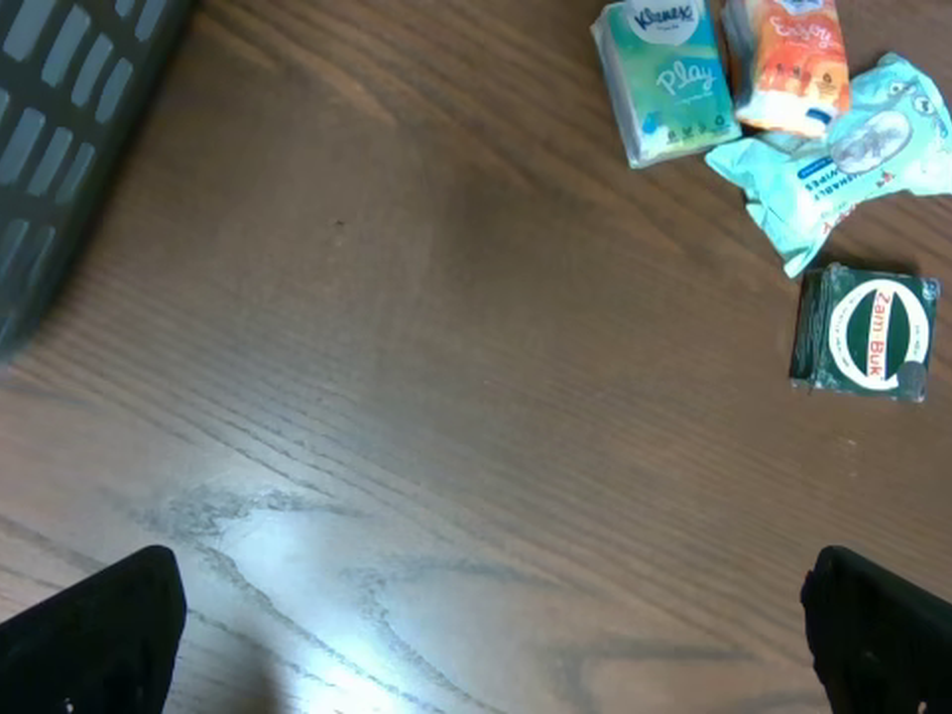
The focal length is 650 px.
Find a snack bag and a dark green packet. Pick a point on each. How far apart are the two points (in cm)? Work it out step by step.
Snack bag: at (786, 40), depth ≈ 28.8 cm
Dark green packet: at (865, 314), depth ≈ 32.2 cm
Gap in the image plane ≈ 13.3 cm
Depth gap = 32.2 - 28.8 = 3.4 cm
Straight-line distance = √(gap in the image plane² + depth gap²) = √(13.3² + 3.4²) = 13.7 cm
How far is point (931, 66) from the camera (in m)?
0.347
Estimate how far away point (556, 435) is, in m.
0.329
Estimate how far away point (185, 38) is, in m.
0.301
